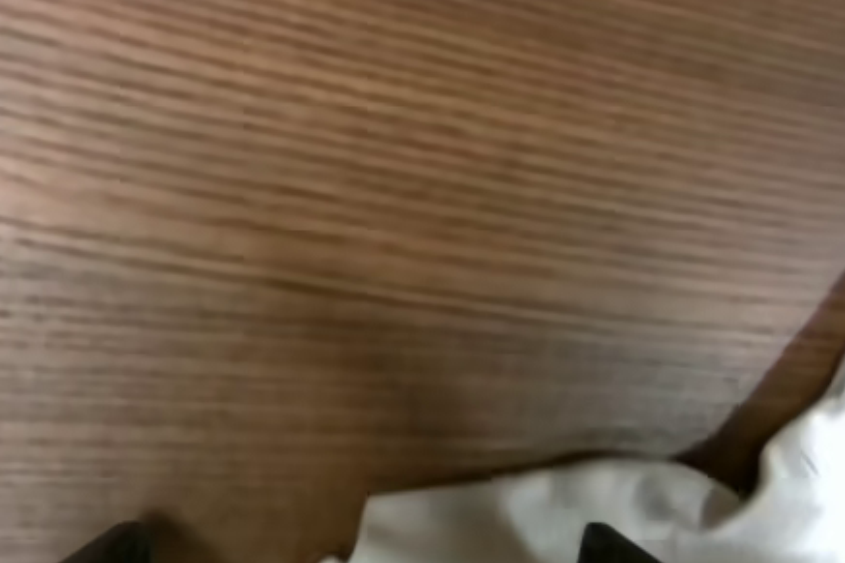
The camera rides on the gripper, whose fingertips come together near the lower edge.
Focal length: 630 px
Prompt: How much more must the gripper move forward for its fingers to be level with the white garment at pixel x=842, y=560, in cm? Just the number.
Response: 1.5

Prompt: Camera view: the white garment left or right of the gripper?
Response: right

